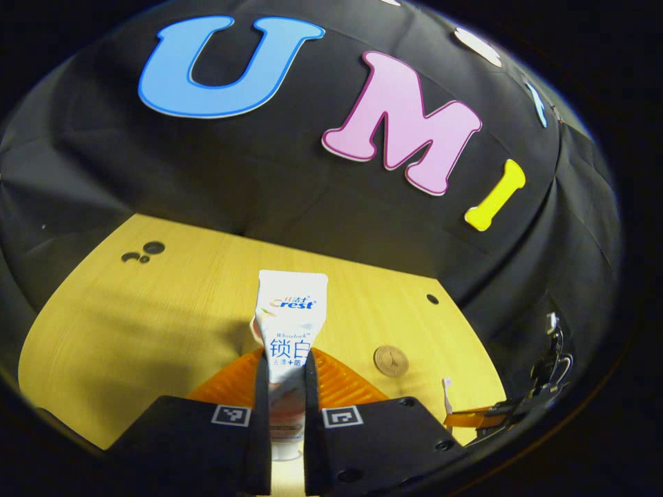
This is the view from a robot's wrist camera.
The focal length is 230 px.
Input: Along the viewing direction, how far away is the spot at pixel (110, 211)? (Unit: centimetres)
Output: 34.9
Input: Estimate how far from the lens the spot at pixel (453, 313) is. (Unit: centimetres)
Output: 66.3
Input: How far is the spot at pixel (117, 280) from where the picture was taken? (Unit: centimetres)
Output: 26.0
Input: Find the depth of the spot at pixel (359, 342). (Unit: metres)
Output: 0.413
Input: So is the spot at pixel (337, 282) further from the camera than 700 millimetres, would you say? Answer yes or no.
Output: No.
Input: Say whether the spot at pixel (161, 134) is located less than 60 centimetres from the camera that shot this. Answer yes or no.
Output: Yes.
